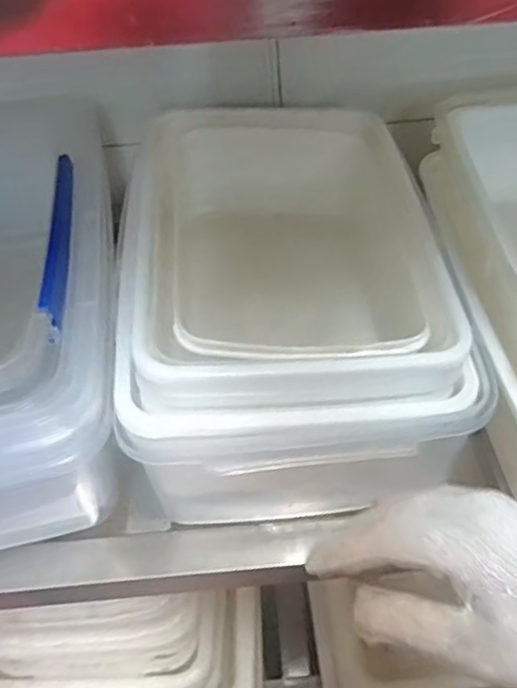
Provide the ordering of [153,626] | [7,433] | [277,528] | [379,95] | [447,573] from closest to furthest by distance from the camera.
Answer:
[447,573], [7,433], [277,528], [153,626], [379,95]

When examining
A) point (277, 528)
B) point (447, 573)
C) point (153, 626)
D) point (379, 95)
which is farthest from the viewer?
point (379, 95)

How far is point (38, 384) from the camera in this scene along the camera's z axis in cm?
44.5

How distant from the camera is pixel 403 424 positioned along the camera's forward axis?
45.7 cm

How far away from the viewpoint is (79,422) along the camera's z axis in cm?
43.9

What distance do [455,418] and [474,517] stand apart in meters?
0.14

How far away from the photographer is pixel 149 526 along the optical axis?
0.55 metres

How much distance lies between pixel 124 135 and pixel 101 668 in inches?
23.97

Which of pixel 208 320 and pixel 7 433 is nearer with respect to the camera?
pixel 7 433

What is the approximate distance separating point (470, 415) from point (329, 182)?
271 millimetres

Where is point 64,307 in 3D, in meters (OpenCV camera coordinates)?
(-0.142, -0.027, 0.486)

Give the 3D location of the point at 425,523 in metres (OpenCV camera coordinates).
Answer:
(0.084, 0.090, 0.328)

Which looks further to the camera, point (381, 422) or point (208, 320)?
point (208, 320)

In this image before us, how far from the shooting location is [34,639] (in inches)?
27.07

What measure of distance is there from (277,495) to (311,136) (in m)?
0.33

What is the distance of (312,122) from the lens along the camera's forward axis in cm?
60.7

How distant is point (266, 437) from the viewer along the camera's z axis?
465 millimetres

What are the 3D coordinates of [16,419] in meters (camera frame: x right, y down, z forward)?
(-0.159, 0.049, 0.438)

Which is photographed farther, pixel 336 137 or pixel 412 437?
pixel 336 137

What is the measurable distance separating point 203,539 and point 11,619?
0.23 meters

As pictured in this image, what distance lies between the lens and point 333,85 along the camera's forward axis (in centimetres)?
77.1

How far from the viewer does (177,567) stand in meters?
0.54

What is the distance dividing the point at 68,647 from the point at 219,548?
0.887 ft
